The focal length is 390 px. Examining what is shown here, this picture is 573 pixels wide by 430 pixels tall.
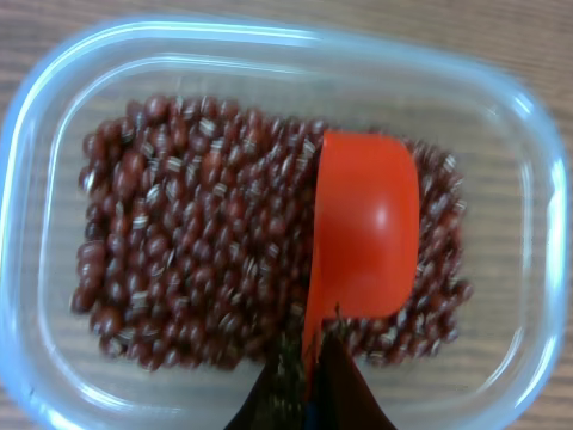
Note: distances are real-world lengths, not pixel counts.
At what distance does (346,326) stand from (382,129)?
94 mm

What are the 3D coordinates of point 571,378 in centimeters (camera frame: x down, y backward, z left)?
(8.5, -18.7, -14.7)

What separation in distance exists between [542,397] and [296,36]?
21.6 cm

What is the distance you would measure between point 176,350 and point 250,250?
40mm

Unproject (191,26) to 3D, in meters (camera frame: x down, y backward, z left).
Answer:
(-0.083, -0.175, 0.042)

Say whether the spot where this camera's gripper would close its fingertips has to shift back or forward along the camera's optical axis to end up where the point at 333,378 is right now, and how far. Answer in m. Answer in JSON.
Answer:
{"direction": "back", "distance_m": 0.025}

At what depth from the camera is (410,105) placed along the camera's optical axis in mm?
182

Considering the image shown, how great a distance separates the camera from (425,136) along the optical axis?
18.2 cm

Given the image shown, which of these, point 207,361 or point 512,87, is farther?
point 512,87

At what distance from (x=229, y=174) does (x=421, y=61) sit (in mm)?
117

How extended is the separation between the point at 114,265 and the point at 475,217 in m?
0.159

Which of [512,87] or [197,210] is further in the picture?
[512,87]

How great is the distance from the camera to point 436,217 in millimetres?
148

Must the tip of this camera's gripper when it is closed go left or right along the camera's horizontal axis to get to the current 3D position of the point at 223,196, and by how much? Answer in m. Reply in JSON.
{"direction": "left", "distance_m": 0.029}

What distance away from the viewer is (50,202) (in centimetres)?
16.9

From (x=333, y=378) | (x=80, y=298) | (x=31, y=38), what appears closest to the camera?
(x=333, y=378)

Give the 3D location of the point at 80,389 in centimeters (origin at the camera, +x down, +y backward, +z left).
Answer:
(7.3, -16.9, 8.5)

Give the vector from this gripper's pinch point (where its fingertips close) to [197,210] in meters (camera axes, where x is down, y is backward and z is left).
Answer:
(-0.036, -0.035, 0.037)

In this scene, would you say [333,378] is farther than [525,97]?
No

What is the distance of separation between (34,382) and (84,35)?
0.480ft

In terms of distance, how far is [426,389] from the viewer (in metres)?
0.181

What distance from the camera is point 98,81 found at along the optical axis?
0.563 ft

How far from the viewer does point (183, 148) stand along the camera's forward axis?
0.130 metres

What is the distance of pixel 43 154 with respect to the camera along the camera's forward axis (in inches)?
6.67

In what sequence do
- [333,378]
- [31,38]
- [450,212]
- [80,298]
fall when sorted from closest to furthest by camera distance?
[333,378] < [80,298] < [450,212] < [31,38]

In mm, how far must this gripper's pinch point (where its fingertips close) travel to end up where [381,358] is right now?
57

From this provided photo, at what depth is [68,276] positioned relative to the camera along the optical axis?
169mm
